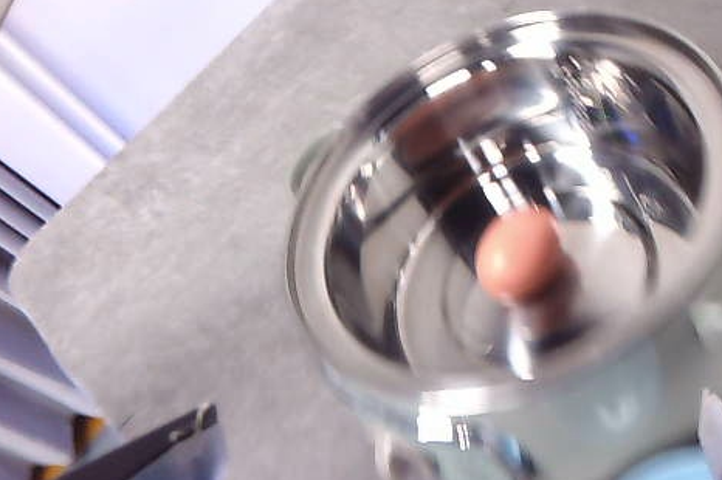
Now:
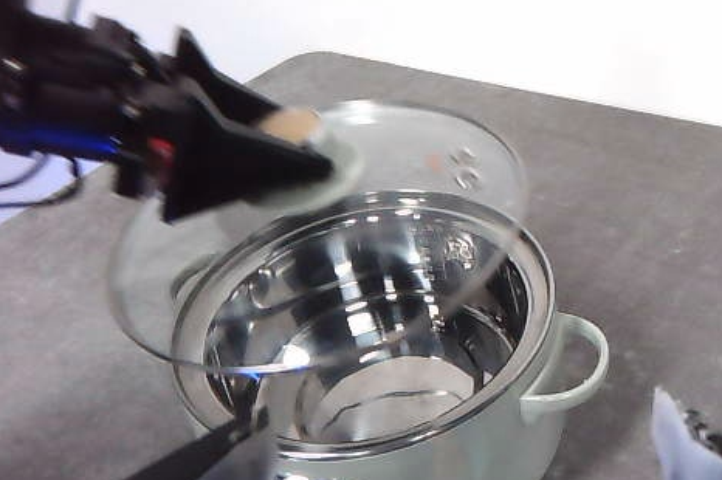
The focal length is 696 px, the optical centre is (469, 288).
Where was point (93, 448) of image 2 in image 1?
[266, 337]
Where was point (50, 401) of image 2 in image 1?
[226, 288]
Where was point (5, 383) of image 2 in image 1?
[188, 270]
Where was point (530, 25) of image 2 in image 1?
out of view
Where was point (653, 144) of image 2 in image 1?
out of view
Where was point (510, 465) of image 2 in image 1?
[690, 390]
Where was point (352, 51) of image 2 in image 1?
out of view
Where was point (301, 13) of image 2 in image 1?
out of view
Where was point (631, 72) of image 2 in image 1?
out of view
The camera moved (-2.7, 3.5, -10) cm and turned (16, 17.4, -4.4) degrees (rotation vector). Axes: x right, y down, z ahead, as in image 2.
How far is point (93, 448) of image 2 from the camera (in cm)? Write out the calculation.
In image 1: (266, 337)
Lens distortion: small
With the camera's turn undone = (266, 337) rotated by (-16, -17.4, 4.4) degrees = (-32, 539)
Shift in x = -32 - 93 = -125 px
Pixels from centre = -32 - 469 = -501 px
Depth = (focal length × move right - pixels from centre × move ahead) / shift = (696 × (-2.7) - (-501) × (-10)) / (-125) = (-1879.2 - 5010) / (-125) = -6889.2 / (-125) = 55.1 cm
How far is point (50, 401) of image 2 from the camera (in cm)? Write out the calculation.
In image 1: (226, 288)
Lens distortion: small
With the camera's turn undone = (226, 288) rotated by (-16, -17.4, 4.4) degrees = (-74, 475)
Shift in x = -74 - 50 = -124 px
Pixels from centre = -74 - 469 = -543 px
Depth = (focal length × move right - pixels from centre × move ahead) / shift = (696 × (-2.7) - (-543) × (-10)) / (-124) = (-1879.2 - 5430) / (-124) = -7309.2 / (-124) = 58.9 cm
